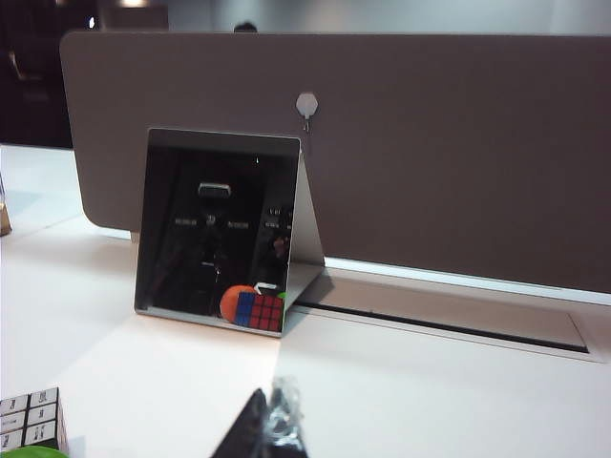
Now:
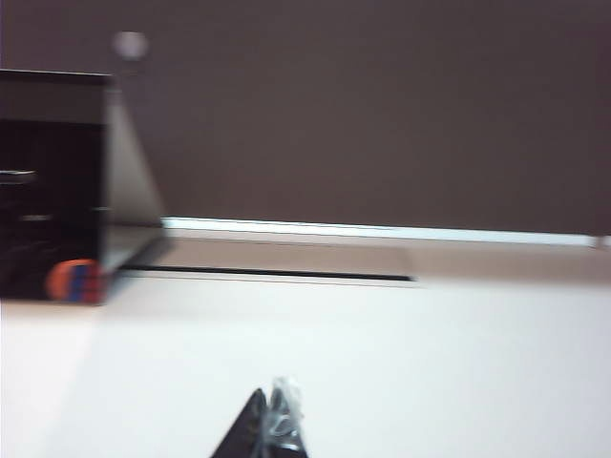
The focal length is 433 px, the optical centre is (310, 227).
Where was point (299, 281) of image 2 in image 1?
[460, 338]
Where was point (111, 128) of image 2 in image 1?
[301, 182]
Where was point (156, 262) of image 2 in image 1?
[318, 301]
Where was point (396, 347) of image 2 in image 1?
[577, 428]
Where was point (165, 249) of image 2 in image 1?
[324, 288]
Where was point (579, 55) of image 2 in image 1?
out of view
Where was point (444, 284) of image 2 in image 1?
out of view
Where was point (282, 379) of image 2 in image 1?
[456, 443]
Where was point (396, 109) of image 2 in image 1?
[575, 166]
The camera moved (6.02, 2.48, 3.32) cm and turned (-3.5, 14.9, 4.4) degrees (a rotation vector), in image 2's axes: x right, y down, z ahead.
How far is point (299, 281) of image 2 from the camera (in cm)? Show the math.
Same point in image 1: (460, 338)
Lens distortion: small
Without the rotation = (460, 338) rotated by (3.5, -14.9, -4.4) degrees = (347, 298)
Shift in x = 347 - 299 = 48 px
Pixels from centre = 347 - 310 = 37 px
Depth = (focal length × move right - pixels from centre × move ahead) / shift = (433 × 6.02 - 37 × 3.32) / 48 = (2606.66 - 122.84) / 48 = 2483.82 / 48 = 51.7 cm
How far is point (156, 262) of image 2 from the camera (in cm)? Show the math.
Same point in image 1: (318, 301)
Lens distortion: small
Without the rotation = (318, 301) rotated by (3.5, -14.9, -4.4) degrees = (209, 279)
Shift in x = 209 - 156 = 53 px
Pixels from centre = 209 - 310 = -101 px
Depth = (focal length × move right - pixels from centre × move ahead) / shift = (433 × 6.02 - (-101) × 3.32) / 53 = (2606.66 - (-335.32)) / 53 = 2941.98 / 53 = 55.5 cm
